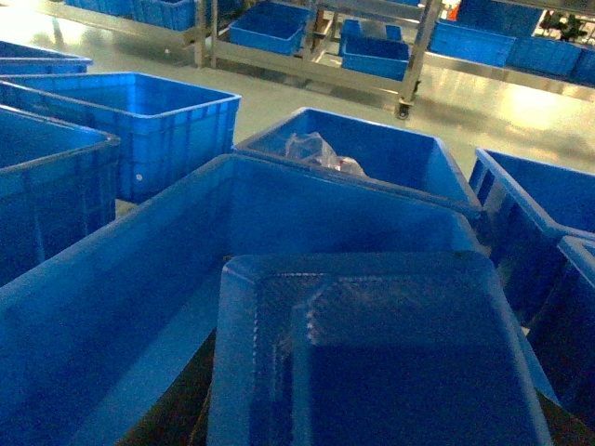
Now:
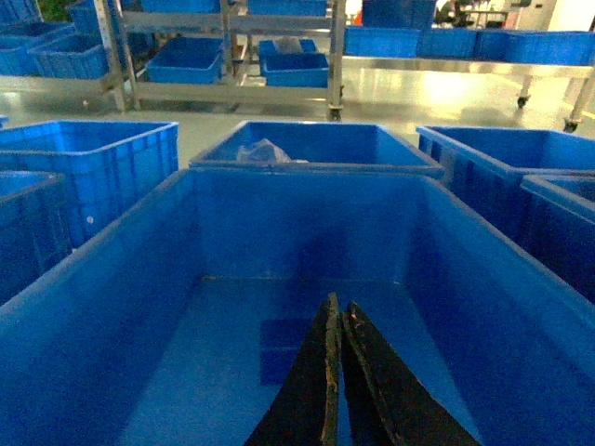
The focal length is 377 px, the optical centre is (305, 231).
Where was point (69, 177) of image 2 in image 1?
[127, 137]
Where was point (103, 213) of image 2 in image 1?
[152, 173]
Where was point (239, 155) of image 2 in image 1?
[289, 142]
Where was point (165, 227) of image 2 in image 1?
[196, 209]
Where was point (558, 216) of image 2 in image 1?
[584, 288]
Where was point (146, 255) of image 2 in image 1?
[171, 234]
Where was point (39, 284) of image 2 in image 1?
[66, 254]
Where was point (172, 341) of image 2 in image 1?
[181, 312]
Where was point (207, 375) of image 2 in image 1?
hidden
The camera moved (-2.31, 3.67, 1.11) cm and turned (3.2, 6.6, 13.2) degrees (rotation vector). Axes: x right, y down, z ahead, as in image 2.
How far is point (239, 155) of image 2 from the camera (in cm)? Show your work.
Match in image 1: (289, 142)
Lens distortion: small
With the camera's turn undone = (289, 142) rotated by (-3.2, -6.6, -13.2) degrees = (228, 174)
Shift in y = 174 - 155 = 19 px
Pixels from centre = 174 - 231 = -57 px
Depth = (focal length * move down - pixels from centre * move ahead) / shift = (377 * 3.67 - (-57) * 1.11) / 19 = (1383.59 - (-63.27)) / 19 = 1446.86 / 19 = 76.2 cm
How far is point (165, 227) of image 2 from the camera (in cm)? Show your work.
Match in image 1: (196, 209)
Lens distortion: small
With the camera's turn undone = (196, 209) rotated by (-3.2, -6.6, -13.2) degrees = (148, 261)
Shift in y = 261 - 227 = 34 px
Pixels from centre = 261 - 231 = 30 px
Depth = (focal length * move down - pixels from centre * move ahead) / shift = (377 * 3.67 - 30 * 1.11) / 34 = (1383.59 - 33.3) / 34 = 1350.29 / 34 = 39.7 cm
